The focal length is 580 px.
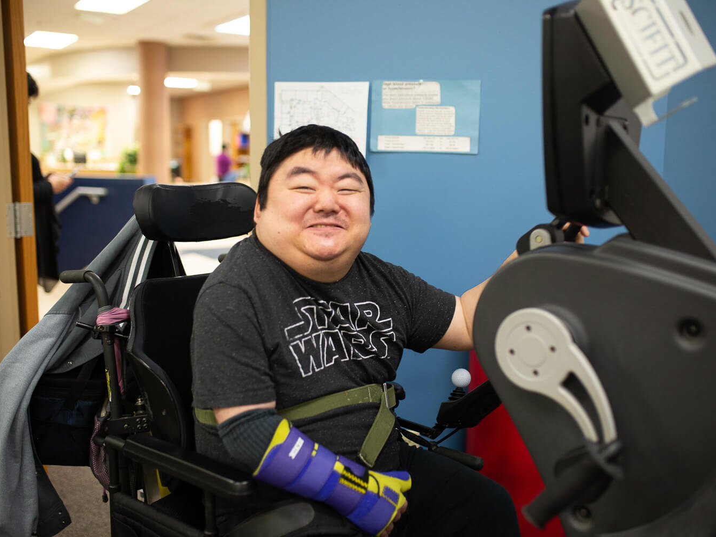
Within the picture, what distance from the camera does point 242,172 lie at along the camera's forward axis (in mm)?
14756

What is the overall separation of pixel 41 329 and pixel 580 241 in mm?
1274

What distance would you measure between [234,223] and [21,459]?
31.6 inches

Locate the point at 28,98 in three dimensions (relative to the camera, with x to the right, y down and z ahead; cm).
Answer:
(-117, -60, 209)

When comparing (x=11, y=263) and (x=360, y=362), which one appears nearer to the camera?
(x=360, y=362)

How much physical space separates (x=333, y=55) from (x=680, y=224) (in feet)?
4.67

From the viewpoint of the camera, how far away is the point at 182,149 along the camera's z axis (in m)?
17.6

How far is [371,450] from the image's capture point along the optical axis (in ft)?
3.61

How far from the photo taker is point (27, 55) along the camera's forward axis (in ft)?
36.5

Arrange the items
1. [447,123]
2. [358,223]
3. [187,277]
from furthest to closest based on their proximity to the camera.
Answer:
[447,123], [187,277], [358,223]

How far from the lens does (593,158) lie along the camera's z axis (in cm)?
71

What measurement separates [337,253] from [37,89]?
104 inches

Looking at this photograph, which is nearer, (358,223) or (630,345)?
(630,345)

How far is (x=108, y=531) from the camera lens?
1988 millimetres

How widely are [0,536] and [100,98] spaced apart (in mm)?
14515

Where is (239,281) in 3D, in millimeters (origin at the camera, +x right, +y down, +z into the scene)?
(-212, 24, 1045)

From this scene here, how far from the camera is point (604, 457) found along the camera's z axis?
63 cm

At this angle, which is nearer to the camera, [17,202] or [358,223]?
[358,223]

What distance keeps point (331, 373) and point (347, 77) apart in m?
1.11

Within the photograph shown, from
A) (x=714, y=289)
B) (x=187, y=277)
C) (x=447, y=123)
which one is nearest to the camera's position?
(x=714, y=289)

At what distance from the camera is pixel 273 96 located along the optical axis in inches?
75.3

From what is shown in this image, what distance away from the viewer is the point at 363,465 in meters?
1.10

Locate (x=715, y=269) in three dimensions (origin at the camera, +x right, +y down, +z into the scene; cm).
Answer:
(38, 0, 60)
